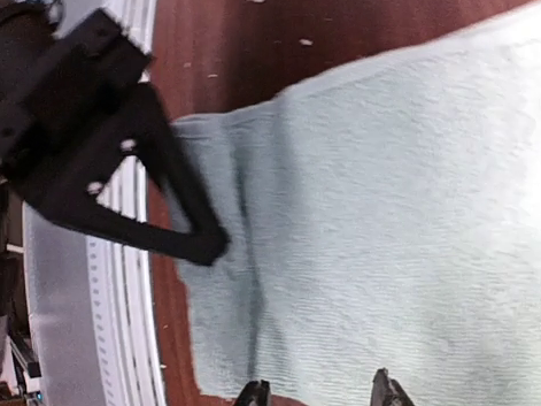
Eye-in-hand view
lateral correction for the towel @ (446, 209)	Right
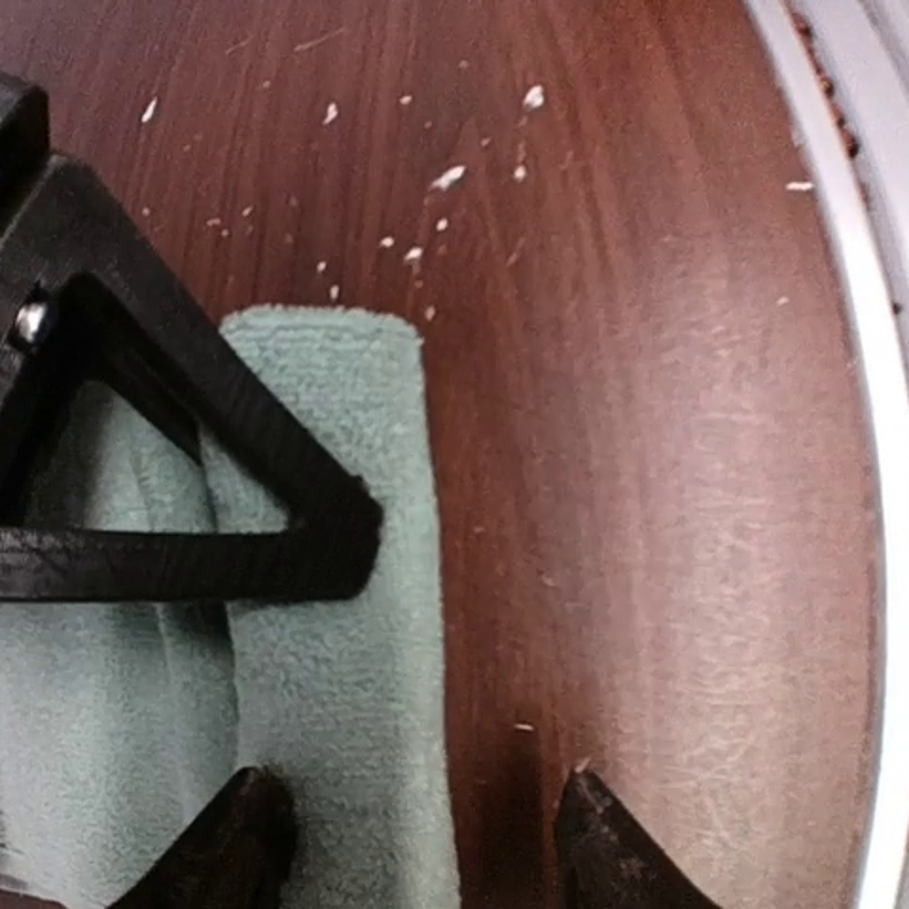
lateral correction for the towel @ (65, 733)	Left
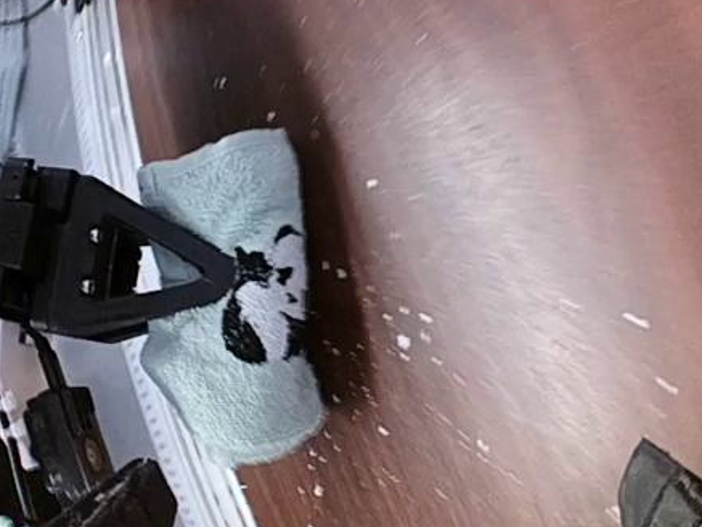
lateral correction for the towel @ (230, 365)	Left
